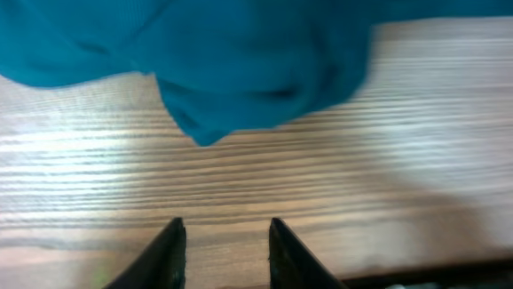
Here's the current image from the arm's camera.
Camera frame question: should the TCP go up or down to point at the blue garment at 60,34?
Up.

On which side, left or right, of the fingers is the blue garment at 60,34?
Left.

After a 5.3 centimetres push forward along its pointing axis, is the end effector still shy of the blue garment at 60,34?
Yes.

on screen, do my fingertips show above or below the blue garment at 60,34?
Below.

